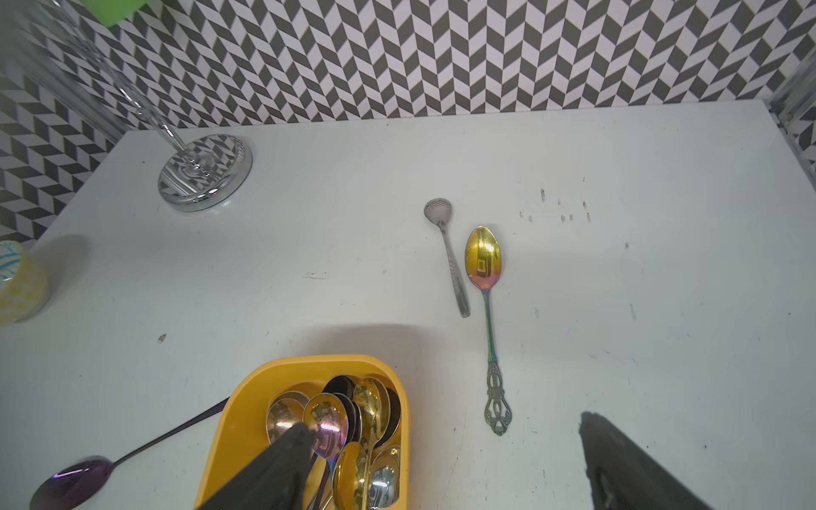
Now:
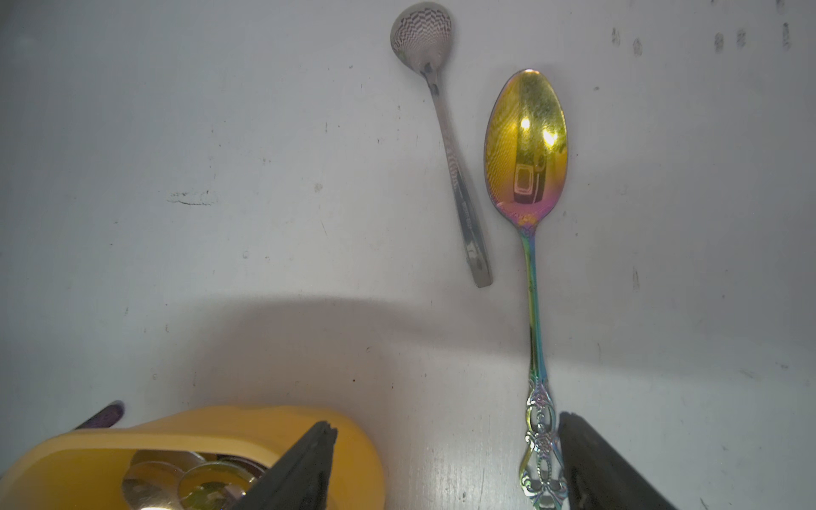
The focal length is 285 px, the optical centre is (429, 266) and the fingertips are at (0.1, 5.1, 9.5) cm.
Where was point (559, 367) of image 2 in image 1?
[503, 356]
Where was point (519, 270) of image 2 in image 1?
[482, 309]
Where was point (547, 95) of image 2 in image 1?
[490, 235]
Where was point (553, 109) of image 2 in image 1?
[493, 240]
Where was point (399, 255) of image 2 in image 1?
[423, 303]
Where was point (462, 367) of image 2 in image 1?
[454, 358]
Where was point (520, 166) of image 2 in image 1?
[479, 260]
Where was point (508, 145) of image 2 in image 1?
[474, 252]
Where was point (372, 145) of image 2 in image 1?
[411, 254]
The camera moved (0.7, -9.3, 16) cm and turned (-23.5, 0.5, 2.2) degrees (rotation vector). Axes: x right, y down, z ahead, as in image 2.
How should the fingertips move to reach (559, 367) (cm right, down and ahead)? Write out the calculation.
Same point in image 1: (503, 356)
Lens distortion: small
With the camera's turn undone = (503, 356) rotated by (23.5, -0.5, -2.2) degrees = (499, 233)
Shift in y = 233 - 367 = -134 px
Pixels from centre = 233 - 266 = -33 px
Depth = (focal length * move down - pixels from centre * move ahead) / shift = (285 * (-9.3) - (-33) * 16) / (-134) = (-2650.5 - (-528)) / (-134) = -2122.5 / (-134) = 15.8 cm
Right of the camera ≈ 7.1 cm
Down from the camera ≈ 5.2 cm
From the fingertips = (right, down, depth) - fingertips = (7.1, 5.2, 15.8) - (0.1, 5.1, 9.5) = (7.0, 0.1, 6.3) cm
Is that point where the fingertips would close? no
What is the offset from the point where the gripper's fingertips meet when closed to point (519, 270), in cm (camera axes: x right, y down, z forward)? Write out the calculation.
Same point in image 1: (482, 309)
Lens distortion: small, but non-square pixels can throw off triangulation
Estimated depth ≈ 16.2 cm
Right of the camera = (x - centre x) * depth / focal length = (519 - 429) * 16.2 / 285 = 5.1 cm
Down from the camera = (y - centre y) * depth / focal length = (270 - 266) * 16.2 / 285 = 0.2 cm
From the fingertips = (right, down, depth) - fingertips = (5.1, 0.2, 16.2) - (0.1, 5.1, 9.5) = (5.0, -4.9, 6.7) cm
Is that point where the fingertips would close? no
